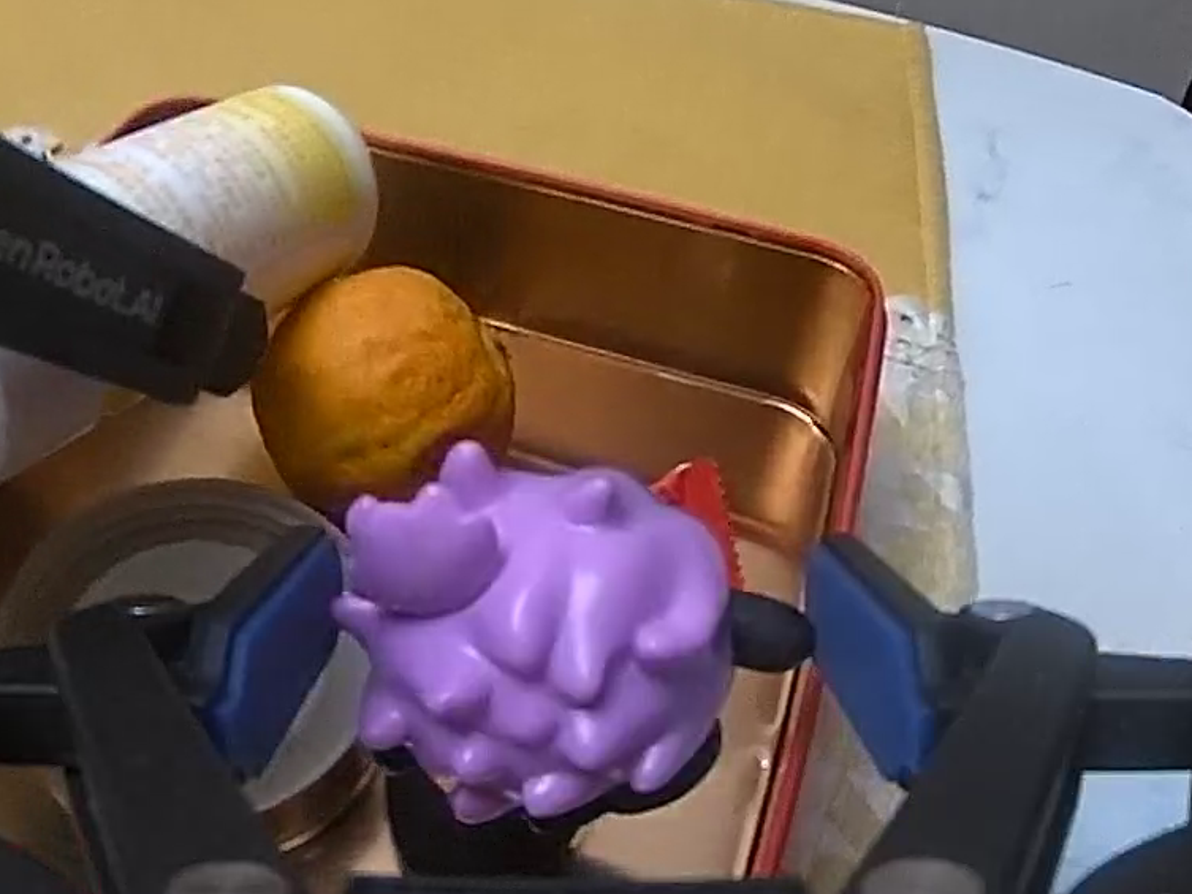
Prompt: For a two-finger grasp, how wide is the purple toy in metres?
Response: 0.041m.

